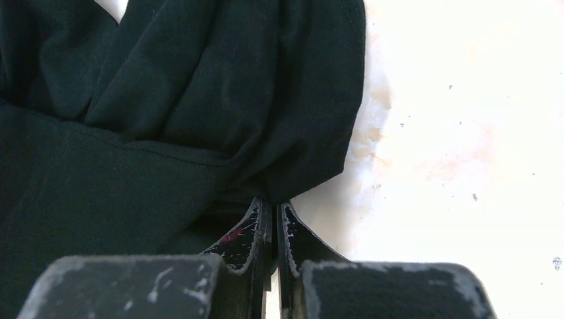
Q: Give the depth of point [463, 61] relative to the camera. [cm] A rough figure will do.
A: 14 cm
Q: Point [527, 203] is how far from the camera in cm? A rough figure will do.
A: 13 cm
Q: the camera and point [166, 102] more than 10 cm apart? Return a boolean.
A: true
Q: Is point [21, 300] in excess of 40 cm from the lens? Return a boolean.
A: false
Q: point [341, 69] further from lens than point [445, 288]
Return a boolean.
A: true
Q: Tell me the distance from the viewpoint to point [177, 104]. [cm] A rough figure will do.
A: 16 cm
